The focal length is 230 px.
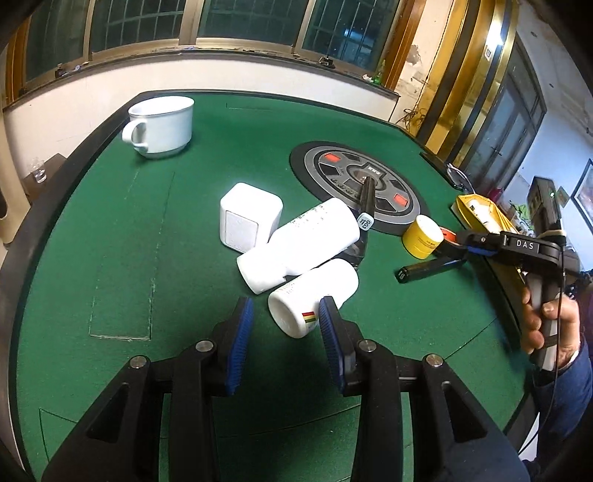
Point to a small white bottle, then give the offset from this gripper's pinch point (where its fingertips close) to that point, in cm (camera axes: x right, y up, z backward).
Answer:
[315, 295], offset (1.7, 0.6, 0.5)

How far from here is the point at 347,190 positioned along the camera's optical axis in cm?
27.1

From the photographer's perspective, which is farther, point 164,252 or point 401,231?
point 401,231

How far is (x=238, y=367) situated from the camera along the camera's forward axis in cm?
7.7

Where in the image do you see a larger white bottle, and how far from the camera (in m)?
(300, 243), 0.135 m

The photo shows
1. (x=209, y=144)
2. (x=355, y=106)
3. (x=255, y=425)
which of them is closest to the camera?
(x=255, y=425)

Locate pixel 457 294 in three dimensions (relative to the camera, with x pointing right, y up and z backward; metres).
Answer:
(0.193, -0.057, -0.198)

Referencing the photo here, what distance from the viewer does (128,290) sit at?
5.04 inches

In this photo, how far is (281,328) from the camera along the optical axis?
13.9 cm

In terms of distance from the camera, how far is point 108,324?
0.355 ft

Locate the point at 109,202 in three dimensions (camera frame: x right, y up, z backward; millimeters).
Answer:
(-171, 40, -173)

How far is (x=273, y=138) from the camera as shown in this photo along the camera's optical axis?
1.086 ft

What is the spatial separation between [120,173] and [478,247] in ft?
1.387

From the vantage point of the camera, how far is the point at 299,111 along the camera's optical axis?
19.32 inches

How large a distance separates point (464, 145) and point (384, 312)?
1892 millimetres

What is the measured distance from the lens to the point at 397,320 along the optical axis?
16.2cm

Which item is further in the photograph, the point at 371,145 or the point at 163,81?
the point at 163,81

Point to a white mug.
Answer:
[161, 126]

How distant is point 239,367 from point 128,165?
260mm

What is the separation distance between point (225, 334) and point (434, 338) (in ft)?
0.575

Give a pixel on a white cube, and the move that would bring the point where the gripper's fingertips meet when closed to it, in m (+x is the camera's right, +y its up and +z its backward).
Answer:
[250,221], offset (-0.022, 0.049, -0.016)
